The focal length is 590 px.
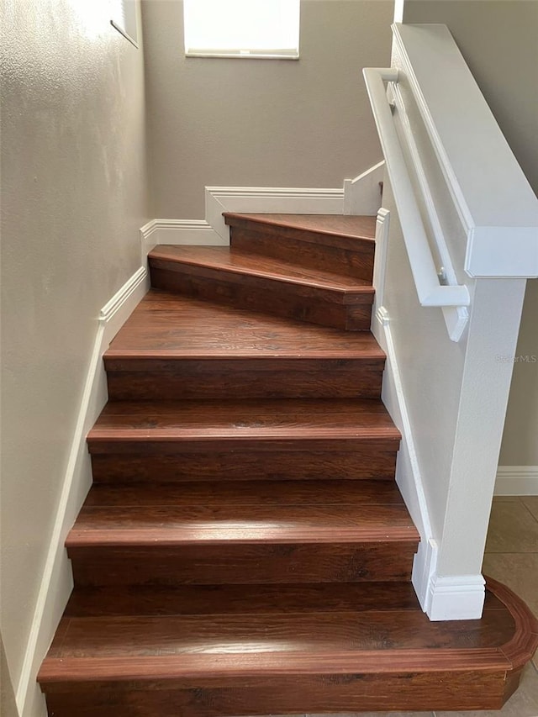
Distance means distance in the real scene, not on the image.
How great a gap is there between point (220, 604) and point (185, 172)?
2240mm

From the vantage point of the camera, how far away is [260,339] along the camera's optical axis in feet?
7.45

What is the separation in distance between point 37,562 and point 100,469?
48 cm

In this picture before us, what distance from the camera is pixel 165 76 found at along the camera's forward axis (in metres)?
2.99

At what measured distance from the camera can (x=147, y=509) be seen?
1.80 meters

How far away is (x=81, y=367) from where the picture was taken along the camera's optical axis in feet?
6.05

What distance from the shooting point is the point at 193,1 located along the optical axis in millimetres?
3000

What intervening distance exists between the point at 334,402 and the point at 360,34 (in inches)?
78.5

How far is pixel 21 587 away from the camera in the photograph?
1342 mm

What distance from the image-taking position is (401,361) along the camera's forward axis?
197 centimetres

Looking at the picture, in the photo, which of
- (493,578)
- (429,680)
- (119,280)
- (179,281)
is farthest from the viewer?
(179,281)

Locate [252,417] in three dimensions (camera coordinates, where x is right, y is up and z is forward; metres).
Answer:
(-0.06, -0.20, 2.02)

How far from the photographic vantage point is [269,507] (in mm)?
1826

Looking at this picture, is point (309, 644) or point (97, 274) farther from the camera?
point (97, 274)

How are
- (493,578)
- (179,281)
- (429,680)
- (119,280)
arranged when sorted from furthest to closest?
(179,281)
(119,280)
(493,578)
(429,680)

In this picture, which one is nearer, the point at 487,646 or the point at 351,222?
the point at 487,646

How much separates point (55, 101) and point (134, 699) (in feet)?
5.08

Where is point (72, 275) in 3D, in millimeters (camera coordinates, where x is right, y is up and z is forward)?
(-574, 243, 1730)

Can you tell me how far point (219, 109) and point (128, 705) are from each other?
268cm

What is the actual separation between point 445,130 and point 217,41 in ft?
6.63

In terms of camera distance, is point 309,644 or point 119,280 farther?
point 119,280

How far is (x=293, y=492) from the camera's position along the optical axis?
190 cm

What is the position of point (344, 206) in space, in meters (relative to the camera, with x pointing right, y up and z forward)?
(0.40, 0.82, 3.17)
